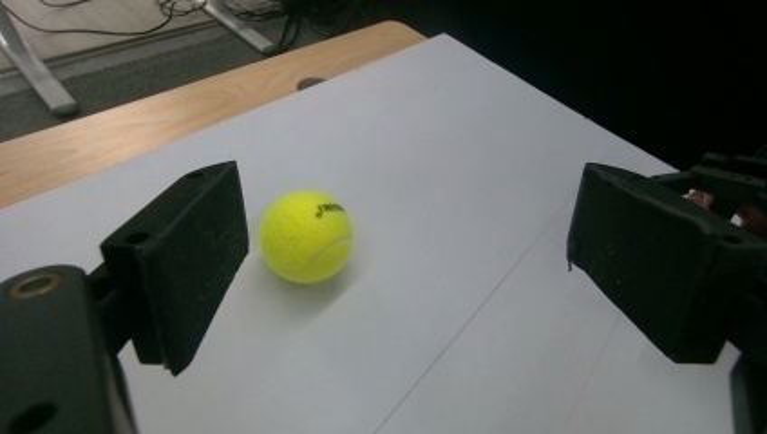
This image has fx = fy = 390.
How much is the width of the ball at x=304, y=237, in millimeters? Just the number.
62

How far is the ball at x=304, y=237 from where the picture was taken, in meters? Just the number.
0.252

